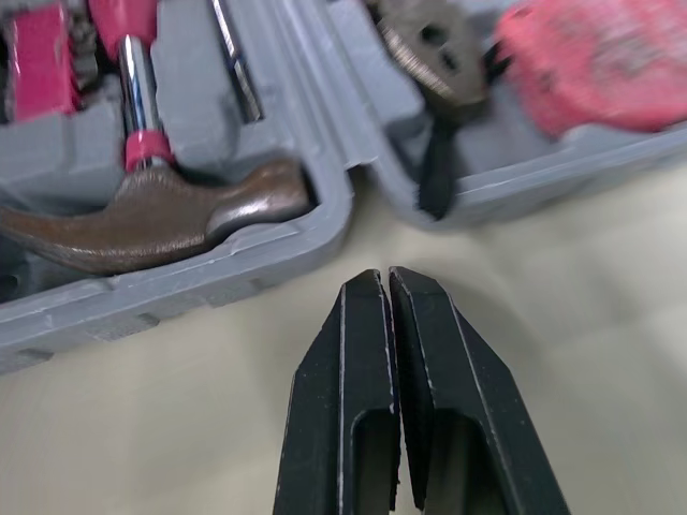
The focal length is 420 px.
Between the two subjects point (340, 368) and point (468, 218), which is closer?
point (340, 368)

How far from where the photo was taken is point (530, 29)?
0.395ft

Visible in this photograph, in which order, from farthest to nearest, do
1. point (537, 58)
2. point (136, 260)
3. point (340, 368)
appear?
1. point (537, 58)
2. point (136, 260)
3. point (340, 368)

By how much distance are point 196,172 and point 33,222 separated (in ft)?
0.13

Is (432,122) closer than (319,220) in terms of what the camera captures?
No

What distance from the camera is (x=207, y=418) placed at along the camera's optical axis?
9.2 centimetres

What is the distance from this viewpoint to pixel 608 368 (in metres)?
0.10

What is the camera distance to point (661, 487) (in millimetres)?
85

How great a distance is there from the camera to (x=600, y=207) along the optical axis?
0.367 ft

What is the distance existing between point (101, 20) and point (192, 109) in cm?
5.0

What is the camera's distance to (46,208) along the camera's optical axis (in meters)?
0.11

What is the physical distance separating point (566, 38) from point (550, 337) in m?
0.09

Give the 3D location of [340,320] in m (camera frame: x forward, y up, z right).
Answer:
(0.077, -0.011, -0.001)

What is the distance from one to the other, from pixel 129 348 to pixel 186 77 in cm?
7.6

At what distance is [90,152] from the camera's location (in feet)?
0.36

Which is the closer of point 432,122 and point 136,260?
point 136,260

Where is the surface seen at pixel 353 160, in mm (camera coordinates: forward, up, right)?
(105, 25, 2)

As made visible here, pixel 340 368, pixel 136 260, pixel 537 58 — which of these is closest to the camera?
pixel 340 368

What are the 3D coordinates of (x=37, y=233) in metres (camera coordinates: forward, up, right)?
(0.094, 0.006, -0.069)

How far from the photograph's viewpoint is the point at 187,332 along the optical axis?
0.328 ft

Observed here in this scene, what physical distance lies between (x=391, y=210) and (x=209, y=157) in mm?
50

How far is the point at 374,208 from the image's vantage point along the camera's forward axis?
0.372 feet

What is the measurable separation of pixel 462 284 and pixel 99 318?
0.08m
